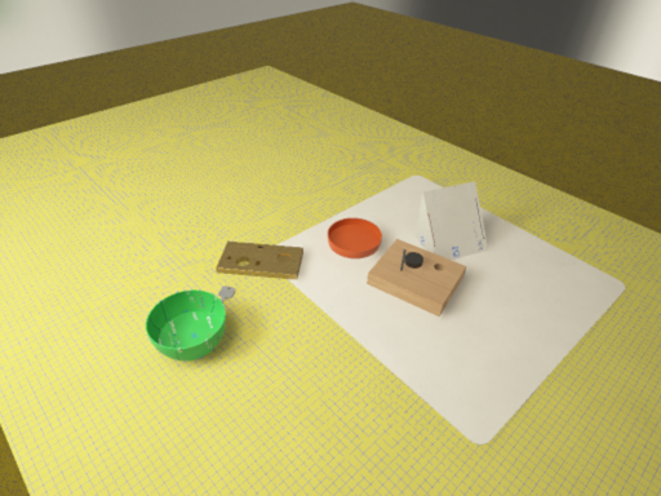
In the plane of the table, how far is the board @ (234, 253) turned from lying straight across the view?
~6°

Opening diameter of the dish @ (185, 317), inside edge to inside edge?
~10.5 centimetres

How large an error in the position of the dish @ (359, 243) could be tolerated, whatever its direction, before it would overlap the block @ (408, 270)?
~2.4 centimetres

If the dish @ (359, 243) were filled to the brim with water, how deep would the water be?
~1.5 centimetres

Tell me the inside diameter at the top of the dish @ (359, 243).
~9.6 centimetres

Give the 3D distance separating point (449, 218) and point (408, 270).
~13.6 centimetres

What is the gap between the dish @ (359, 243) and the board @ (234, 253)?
~4.7 centimetres

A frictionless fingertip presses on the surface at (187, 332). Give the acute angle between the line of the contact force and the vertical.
~0°

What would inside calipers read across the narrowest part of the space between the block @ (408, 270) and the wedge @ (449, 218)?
~0.7 centimetres

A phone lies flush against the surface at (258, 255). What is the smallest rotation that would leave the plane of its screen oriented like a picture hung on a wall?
~90°

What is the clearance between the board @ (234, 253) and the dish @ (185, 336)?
~8.2 centimetres

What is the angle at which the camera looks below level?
~40°

